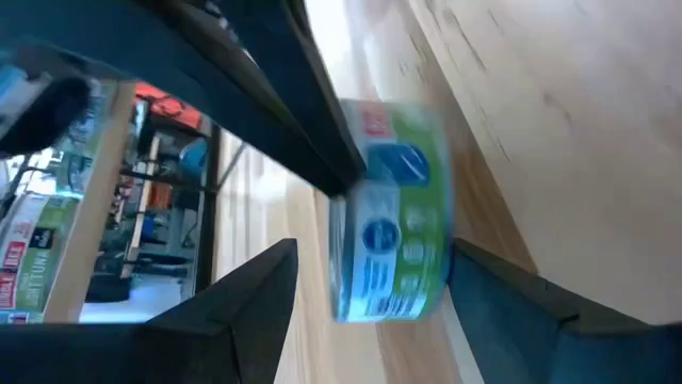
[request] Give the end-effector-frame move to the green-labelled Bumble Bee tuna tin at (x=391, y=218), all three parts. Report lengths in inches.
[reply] You'd move 0.1 inches to the right, 0.7 inches up and 0.4 inches back.
